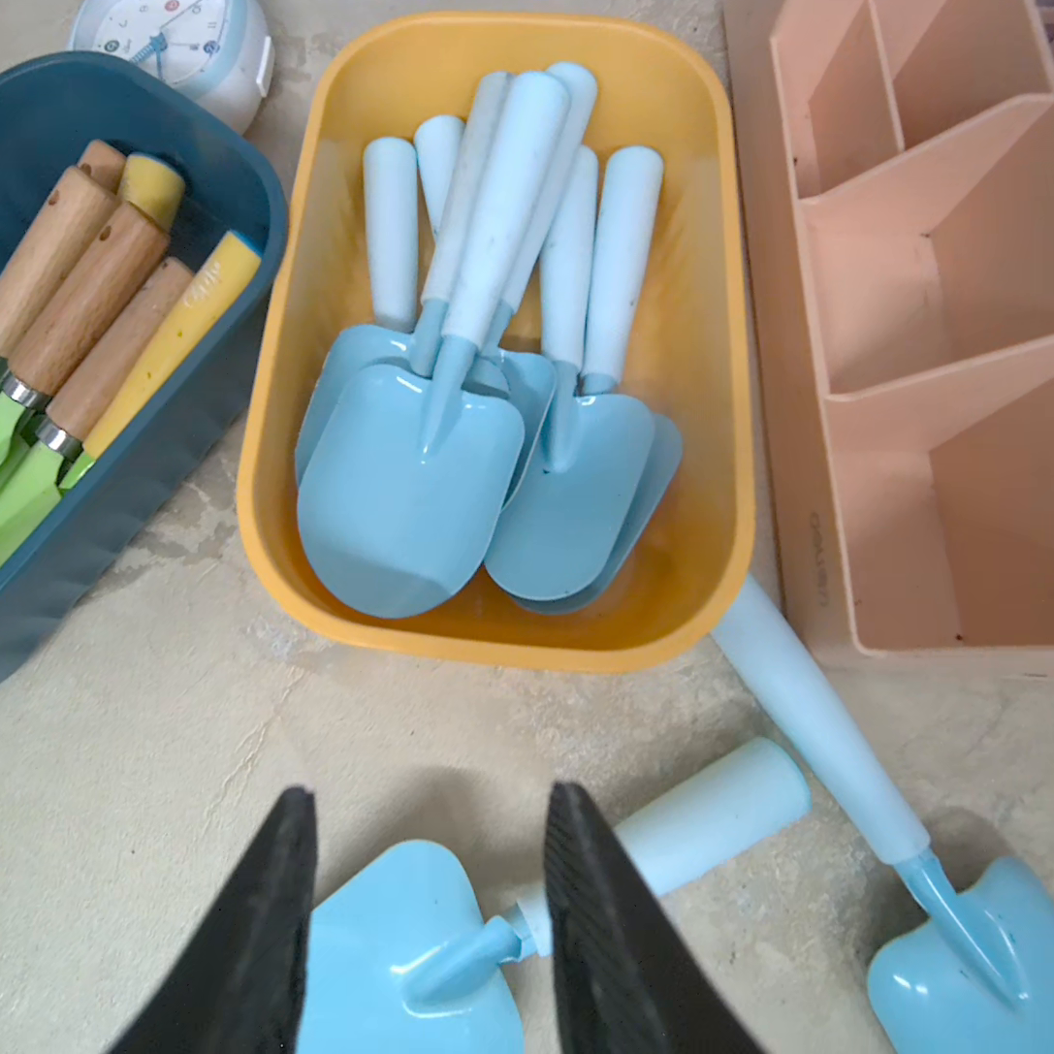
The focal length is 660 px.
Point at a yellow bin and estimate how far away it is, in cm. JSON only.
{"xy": [411, 70], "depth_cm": 29.1}
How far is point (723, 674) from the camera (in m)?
0.255
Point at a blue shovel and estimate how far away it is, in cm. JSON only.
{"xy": [986, 983], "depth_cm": 20.3}
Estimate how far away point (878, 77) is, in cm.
25.7
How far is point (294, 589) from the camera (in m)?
0.208
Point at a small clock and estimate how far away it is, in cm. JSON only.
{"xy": [172, 17], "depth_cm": 33.6}
